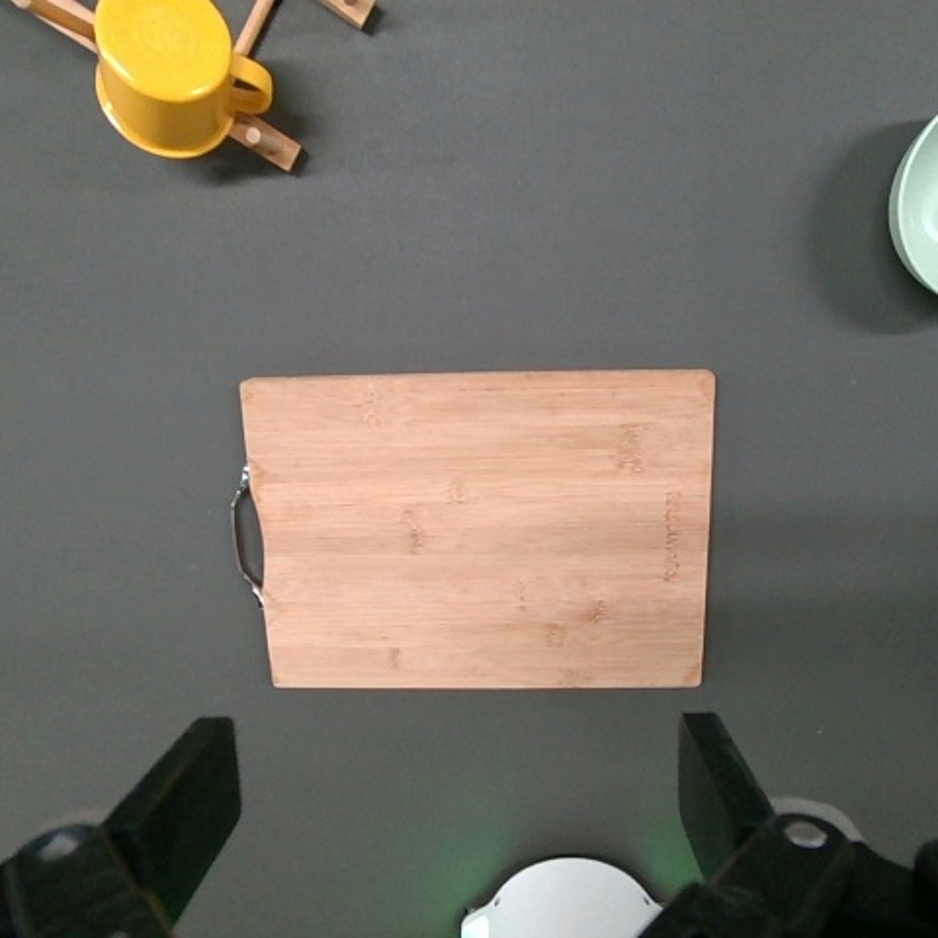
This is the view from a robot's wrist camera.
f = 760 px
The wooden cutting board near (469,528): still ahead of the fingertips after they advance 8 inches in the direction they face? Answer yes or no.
yes
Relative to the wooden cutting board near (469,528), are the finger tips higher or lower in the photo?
lower
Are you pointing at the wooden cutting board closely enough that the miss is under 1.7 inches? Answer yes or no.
yes
